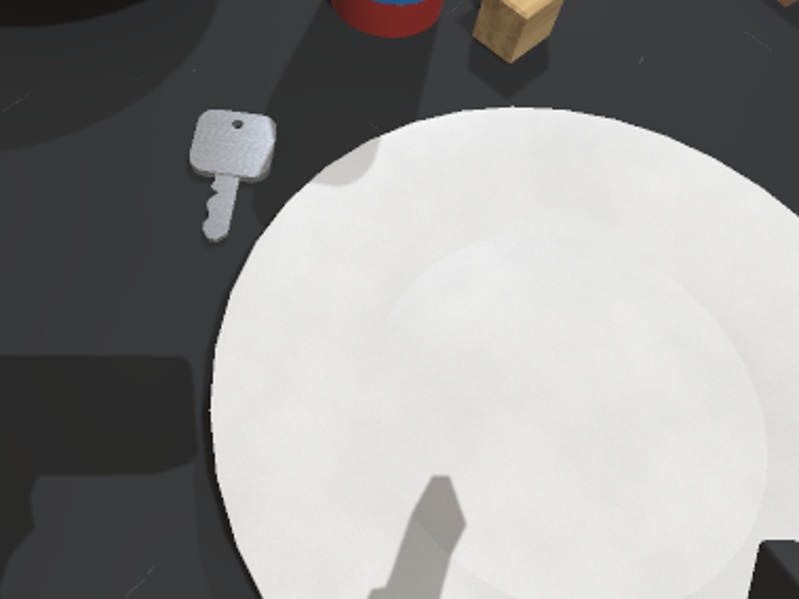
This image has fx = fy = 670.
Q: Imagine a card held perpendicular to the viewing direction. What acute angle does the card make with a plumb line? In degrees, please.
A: 60 deg
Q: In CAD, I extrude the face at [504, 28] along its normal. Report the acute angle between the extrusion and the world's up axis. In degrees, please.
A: 90 deg
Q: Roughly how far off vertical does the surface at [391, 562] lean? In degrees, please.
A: 71 deg
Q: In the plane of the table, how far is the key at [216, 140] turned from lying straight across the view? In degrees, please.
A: 86 deg
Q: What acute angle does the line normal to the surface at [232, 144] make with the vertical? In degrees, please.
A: 0 deg
